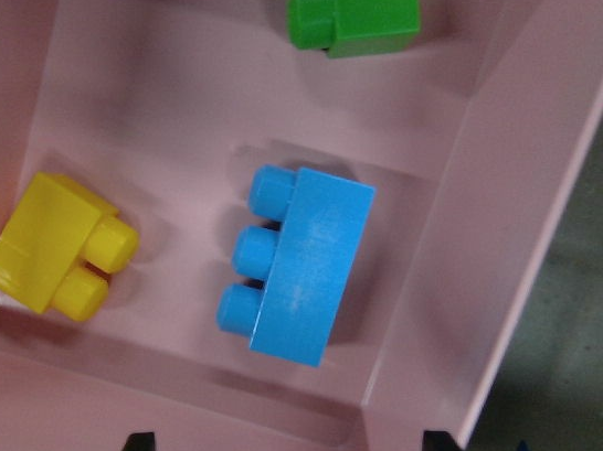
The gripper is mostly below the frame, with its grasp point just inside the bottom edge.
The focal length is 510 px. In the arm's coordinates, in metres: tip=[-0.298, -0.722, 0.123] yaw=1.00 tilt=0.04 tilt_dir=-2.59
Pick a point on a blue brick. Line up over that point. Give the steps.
Blue brick: pixel (302, 261)
Going straight down, the gripper lands at: (285, 355)
Offset right in the image ≈ 0.010 m
Offset up in the image ≈ 0.048 m
Image right, in the arm's axes = (cos(yaw), sin(yaw)) = (cos(1.00), sin(1.00)) = (0.540, 0.841)
Image up, in the arm's axes = (-sin(yaw), cos(yaw)) = (-0.841, 0.540)
Move = offset right * image right + offset up * image up = 0.010 * (0.540, 0.841) + 0.048 * (-0.841, 0.540) = (-0.035, 0.034) m
Goal = tip + move = (-0.298, -0.722) + (-0.035, 0.034) = (-0.333, -0.688) m
Distance to move = sqrt((-0.035)^2 + 0.034^2) = 0.049 m
Lined up already (within 0.02 m)? 0.049 >= 0.02, so no
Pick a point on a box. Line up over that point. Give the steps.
Box: pixel (157, 99)
Going straight down, the gripper lands at: (285, 355)
Offset right in the image ≈ -0.065 m
Offset up in the image ≈ 0.134 m
Image right, in the arm's axes = (cos(yaw), sin(yaw)) = (cos(1.00), sin(1.00)) = (0.540, 0.841)
Image up, in the arm's axes = (-sin(yaw), cos(yaw)) = (-0.841, 0.540)
Move = offset right * image right + offset up * image up = -0.065 * (0.540, 0.841) + 0.134 * (-0.841, 0.540) = (-0.148, 0.018) m
Goal = tip + move = (-0.298, -0.722) + (-0.148, 0.018) = (-0.446, -0.704) m
Distance to move = sqrt((-0.148)^2 + 0.018^2) = 0.149 m
Lined up already (within 0.02 m)? 0.149 >= 0.02, so no
